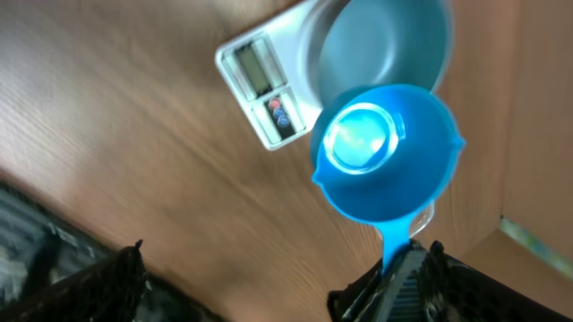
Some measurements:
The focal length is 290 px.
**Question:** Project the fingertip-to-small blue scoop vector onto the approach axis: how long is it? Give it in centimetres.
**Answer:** 12.6 cm

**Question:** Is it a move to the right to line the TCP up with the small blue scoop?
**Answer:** Yes

